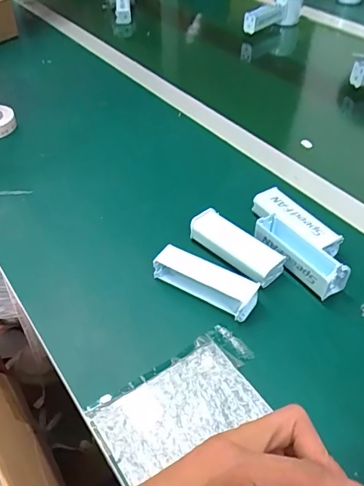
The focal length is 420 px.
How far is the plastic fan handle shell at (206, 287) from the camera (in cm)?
41.1
